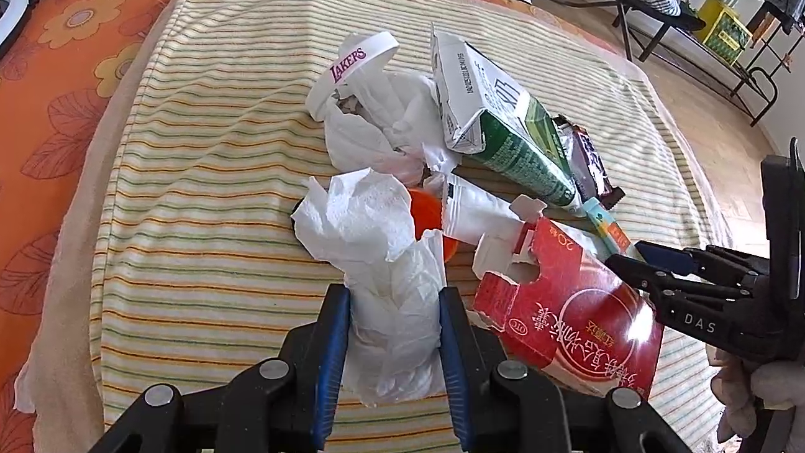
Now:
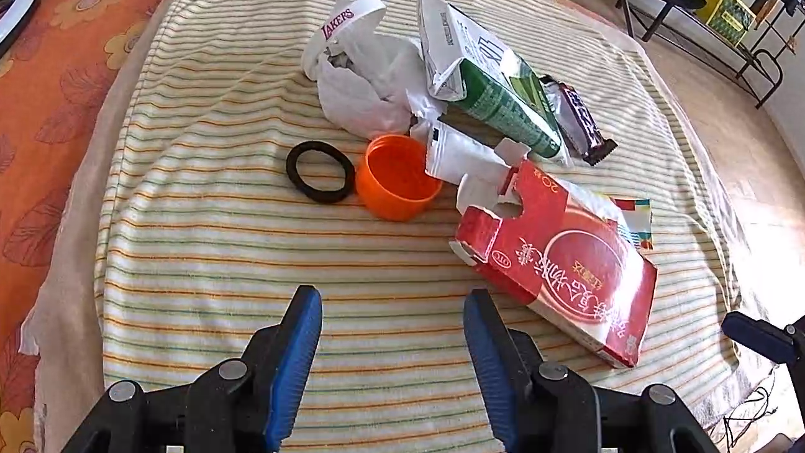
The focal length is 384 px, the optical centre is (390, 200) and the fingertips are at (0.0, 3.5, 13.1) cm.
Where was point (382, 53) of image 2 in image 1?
[395, 99]
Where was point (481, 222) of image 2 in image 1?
[499, 290]
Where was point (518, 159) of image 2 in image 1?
[534, 216]
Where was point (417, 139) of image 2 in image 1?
[429, 193]
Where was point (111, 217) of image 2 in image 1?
[104, 272]
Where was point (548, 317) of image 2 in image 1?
[561, 378]
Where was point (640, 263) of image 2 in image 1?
[649, 314]
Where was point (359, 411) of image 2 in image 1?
out of view
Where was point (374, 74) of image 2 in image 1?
[386, 122]
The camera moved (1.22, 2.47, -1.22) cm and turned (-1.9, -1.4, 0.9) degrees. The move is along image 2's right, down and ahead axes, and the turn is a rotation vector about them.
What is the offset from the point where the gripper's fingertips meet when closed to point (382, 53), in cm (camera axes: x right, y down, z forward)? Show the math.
Match in image 1: (395, 99)
Lens distortion: too large to triangulate
Depth by eye ≈ 22.1 cm
Right of the camera ≈ -0.4 cm
Down from the camera ≈ -8.9 cm
Offset = (right, down, depth) - fingertips = (-0.4, -8.9, 22.1) - (0.0, 3.5, 13.1) = (-0.4, -12.4, 9.0) cm
Is that point where the fingertips would close? no
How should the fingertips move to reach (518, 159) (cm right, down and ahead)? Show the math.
Match in image 1: (534, 216)
Lens distortion: small
With the camera's turn undone = (534, 216) rotated by (1.9, 1.4, -0.9) degrees = (545, 201)
Disparity in y = 201 - 159 = 42 px
Pixels from centre = 201 - 200 = 1 px
Depth = (focal length * move down - pixels from centre * move ahead) / disparity = (384 * 2.47 - 1 * (-1.22)) / 42 = (948.48 - (-1.22)) / 42 = 949.7 / 42 = 22.6 cm
Right of the camera ≈ 7.9 cm
Down from the camera ≈ -2.5 cm
Offset = (right, down, depth) - fingertips = (7.9, -2.5, 22.6) - (0.0, 3.5, 13.1) = (7.9, -6.0, 9.5) cm
Is that point where the fingertips would close? no
